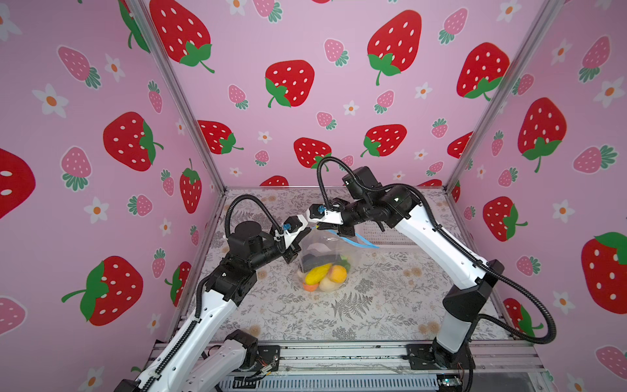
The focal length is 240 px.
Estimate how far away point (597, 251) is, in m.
0.588
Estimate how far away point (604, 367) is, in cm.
57.8
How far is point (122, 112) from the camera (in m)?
0.670
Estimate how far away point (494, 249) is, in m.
0.943
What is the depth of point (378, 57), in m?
0.822
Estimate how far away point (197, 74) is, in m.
0.848
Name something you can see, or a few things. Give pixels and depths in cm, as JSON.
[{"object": "aluminium frame rail", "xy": [303, 368], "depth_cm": 74.3}]
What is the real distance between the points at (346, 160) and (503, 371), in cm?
96.2
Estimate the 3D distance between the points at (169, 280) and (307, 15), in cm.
99.8
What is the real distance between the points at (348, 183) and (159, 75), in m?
0.783
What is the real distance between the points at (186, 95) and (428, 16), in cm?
87.8
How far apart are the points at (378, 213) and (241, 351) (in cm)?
50.9
